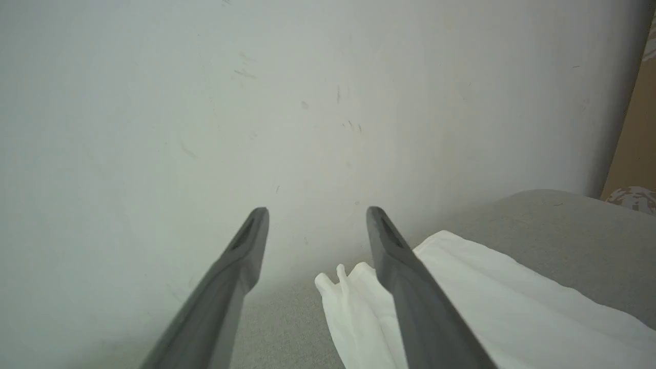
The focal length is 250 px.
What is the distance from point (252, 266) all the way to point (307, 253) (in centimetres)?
45.8

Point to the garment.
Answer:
(492, 307)

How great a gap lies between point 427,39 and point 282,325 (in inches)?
20.65

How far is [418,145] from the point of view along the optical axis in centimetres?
52.6

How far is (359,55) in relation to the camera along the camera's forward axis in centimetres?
42.3

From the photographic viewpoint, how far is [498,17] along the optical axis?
49.1cm

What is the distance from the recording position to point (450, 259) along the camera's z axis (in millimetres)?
363

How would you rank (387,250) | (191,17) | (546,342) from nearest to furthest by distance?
1. (387,250)
2. (546,342)
3. (191,17)

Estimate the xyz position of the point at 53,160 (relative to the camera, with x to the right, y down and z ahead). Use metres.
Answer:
(-0.380, -0.025, 0.329)

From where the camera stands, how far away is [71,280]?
0.391m

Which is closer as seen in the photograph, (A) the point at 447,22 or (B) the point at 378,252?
(B) the point at 378,252

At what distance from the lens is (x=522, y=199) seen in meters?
0.515

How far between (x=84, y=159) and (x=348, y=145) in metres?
0.408

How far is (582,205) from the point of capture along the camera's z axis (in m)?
0.454

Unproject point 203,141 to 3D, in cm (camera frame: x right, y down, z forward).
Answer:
(-19.1, -5.6, 38.7)

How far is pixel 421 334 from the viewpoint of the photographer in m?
0.059

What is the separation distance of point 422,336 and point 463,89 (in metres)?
0.573
